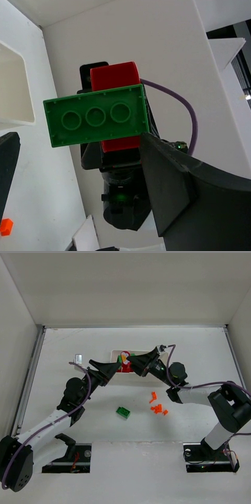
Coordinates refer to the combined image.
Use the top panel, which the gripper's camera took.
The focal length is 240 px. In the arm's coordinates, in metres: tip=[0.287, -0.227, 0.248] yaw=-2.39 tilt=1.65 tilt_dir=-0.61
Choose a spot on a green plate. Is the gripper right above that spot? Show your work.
Green plate: at (96, 116)
Going straight down, the gripper lands at: (61, 143)
Offset right in the picture: about -0.004 m
Offset up in the picture: about 0.010 m
Picture right, in the arm's axes = (cos(yaw), sin(yaw)) = (cos(-2.39), sin(-2.39)) = (-0.731, -0.683)
Picture up, in the arm's axes = (-sin(yaw), cos(yaw)) = (0.683, -0.731)
Move = offset right * picture right + offset up * picture up = -0.004 * (-0.731, -0.683) + 0.010 * (0.683, -0.731) = (0.010, -0.005) m
Goal = tip + move = (0.287, -0.227) + (0.010, -0.005) = (0.297, -0.232) m
Distance to move = sqrt(0.010^2 + (-0.005)^2) = 0.011 m
Lined up (within 0.02 m)? 0.011 < 0.02, so yes
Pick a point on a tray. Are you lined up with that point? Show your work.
Tray: at (6, 78)
Going straight down, the gripper lands at: (61, 143)
Offset right in the picture: about 0.054 m (as if seen from straight overhead; perspective puts the point's pixel left of the landing spot)
Offset up in the picture: about 0.281 m
Picture right, in the arm's axes = (cos(yaw), sin(yaw)) = (cos(-2.39), sin(-2.39)) = (-0.731, -0.683)
Picture up, in the arm's axes = (-sin(yaw), cos(yaw)) = (0.683, -0.731)
Move = offset right * picture right + offset up * picture up = 0.054 * (-0.731, -0.683) + 0.281 * (0.683, -0.731) = (0.152, -0.242) m
Goal = tip + move = (0.287, -0.227) + (0.152, -0.242) = (0.439, -0.469) m
Distance to move = sqrt(0.152^2 + (-0.242)^2) = 0.286 m
Lined up (within 0.02 m)? 0.286 >= 0.02, so no
